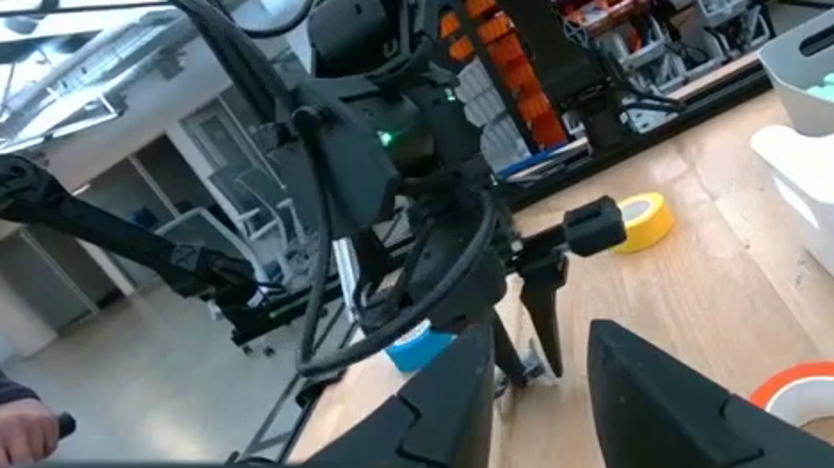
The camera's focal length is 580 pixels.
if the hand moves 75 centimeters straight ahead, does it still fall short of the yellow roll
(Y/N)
N
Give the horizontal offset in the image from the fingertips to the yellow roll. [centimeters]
right: 13.1 centimeters
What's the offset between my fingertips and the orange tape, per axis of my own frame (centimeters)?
right: 14.6 centimeters, then down: 9.8 centimeters, then forward: 12.4 centimeters
